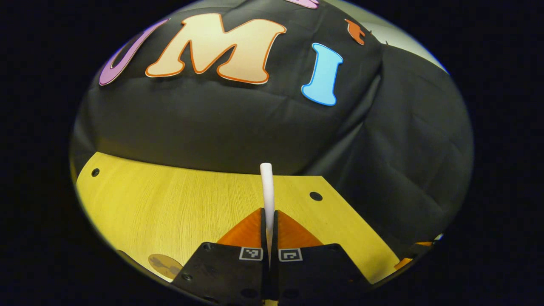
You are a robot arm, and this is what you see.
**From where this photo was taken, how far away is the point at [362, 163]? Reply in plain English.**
The distance from the camera to the point at [362, 163] is 26.2 in.

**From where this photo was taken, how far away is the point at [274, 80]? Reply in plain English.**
The distance from the camera to the point at [274, 80] is 13.2 in.

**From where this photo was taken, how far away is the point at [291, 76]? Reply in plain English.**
The distance from the camera to the point at [291, 76] is 13.5 in.

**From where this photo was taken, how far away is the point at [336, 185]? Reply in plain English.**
The distance from the camera to the point at [336, 185] is 31.8 in.

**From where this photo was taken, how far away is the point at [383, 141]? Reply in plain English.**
The distance from the camera to the point at [383, 141] is 21.2 in.

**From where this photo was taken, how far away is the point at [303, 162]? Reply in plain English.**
The distance from the camera to the point at [303, 162] is 23.7 in.

